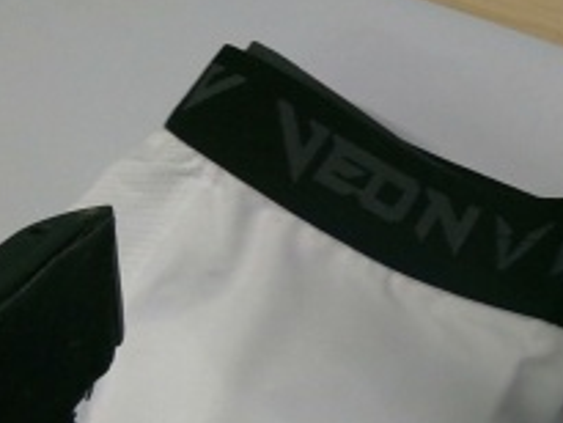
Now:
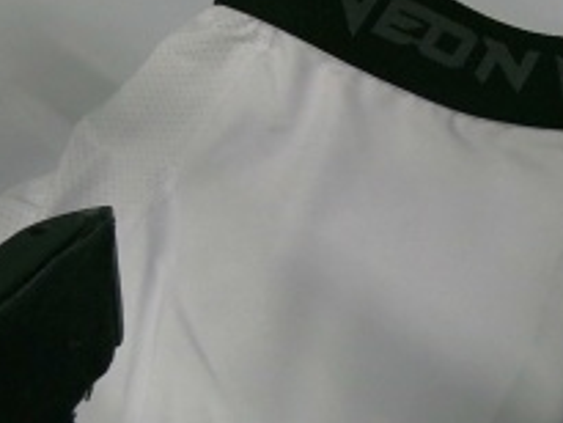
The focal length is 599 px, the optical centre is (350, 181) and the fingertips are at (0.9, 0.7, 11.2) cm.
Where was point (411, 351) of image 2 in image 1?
out of view
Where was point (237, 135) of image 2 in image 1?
[177, 276]
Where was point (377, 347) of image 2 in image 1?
out of view
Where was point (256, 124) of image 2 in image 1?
[196, 266]
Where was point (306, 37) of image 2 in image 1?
[248, 180]
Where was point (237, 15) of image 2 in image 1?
[183, 148]
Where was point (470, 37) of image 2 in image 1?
[413, 187]
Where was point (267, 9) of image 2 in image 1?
[212, 147]
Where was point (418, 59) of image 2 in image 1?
[358, 211]
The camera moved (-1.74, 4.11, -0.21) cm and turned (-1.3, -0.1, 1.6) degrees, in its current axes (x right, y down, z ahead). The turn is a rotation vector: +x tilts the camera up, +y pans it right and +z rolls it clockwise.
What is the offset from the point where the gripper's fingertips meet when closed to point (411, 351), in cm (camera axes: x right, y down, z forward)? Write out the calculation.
Match in image 1: out of view, so can't triangulate
Depth ≈ 15.4 cm
Right of the camera = (x − centre x) × depth ÷ focal length = (411 − 350) × 15.4 ÷ 599 = 1.6 cm
Down from the camera = (y − centre y) × depth ÷ focal length = (351 − 181) × 15.4 ÷ 599 = 4.4 cm
From the fingertips = (right, down, depth) − fingertips = (1.6, 4.4, 15.4) − (0.9, 0.7, 11.2) = (0.7, 3.7, 4.2) cm
Between the fingers? no
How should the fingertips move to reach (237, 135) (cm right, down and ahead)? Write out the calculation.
Match in image 1: (177, 276)
Lens distortion: small
With the camera's turn undone = (177, 276) rotated by (1.3, 0.1, -1.6) degrees = (181, 267)
Disparity in y = 267 − 135 = 132 px
Pixels from centre = 267 − 181 = 86 px
Depth = (focal length × move down − pixels from centre × move ahead) ÷ disparity = (599 × 4.11 − 86 × (-0.21)) ÷ 132 = (2461.89 − (-18.06)) ÷ 132 = 2479.95 ÷ 132 = 18.8 cm
Right of the camera = (x − centre x) × depth ÷ focal length = (237 − 350) × 18.8 ÷ 599 = -3.5 cm
Down from the camera = (y − centre y) × depth ÷ focal length = (135 − 181) × 18.8 ÷ 599 = -1.4 cm
From the fingertips = (right, down, depth) − fingertips = (-3.5, -1.4, 18.8) − (0.9, 0.7, 11.2) = (-4.4, -2.1, 7.6) cm
Between the fingers? no
